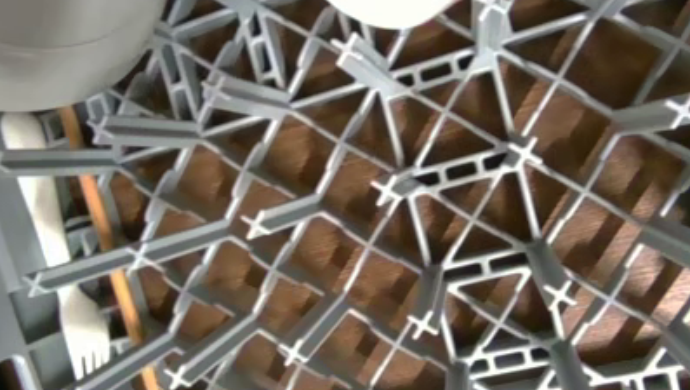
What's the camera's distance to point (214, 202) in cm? Approx. 32.4 cm.
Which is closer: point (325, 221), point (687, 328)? Point (687, 328).
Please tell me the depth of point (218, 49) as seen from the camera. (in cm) Approx. 30.7 cm.
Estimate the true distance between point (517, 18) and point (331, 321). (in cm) Approx. 17.3 cm.
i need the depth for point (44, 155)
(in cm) Approx. 27.4 cm.
